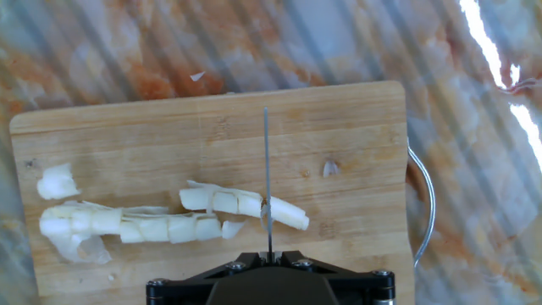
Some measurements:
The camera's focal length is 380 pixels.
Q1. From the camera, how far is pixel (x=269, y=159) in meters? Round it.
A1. 0.34

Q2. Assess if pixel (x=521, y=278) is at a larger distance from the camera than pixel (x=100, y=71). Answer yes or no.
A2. Yes

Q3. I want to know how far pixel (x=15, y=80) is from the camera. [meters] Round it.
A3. 0.33

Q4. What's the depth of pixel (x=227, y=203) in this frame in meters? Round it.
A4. 0.32

